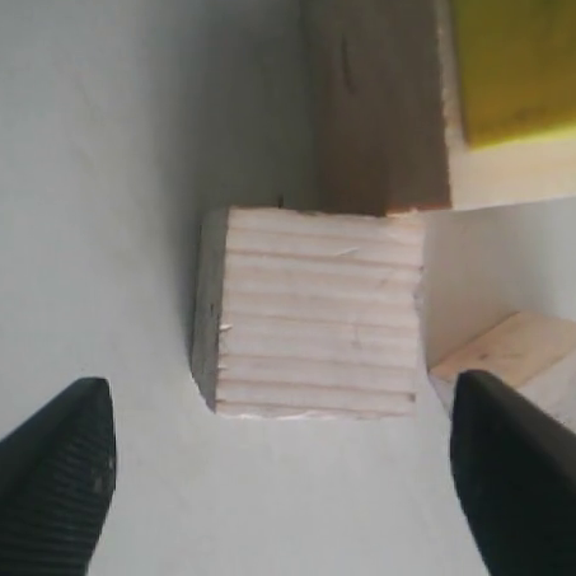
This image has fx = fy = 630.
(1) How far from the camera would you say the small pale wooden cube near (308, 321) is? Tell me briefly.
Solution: Depth: 0.149 meters.
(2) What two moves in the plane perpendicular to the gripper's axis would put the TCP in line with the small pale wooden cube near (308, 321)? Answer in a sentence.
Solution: The move is 0.006 meters right and 0.005 meters up.
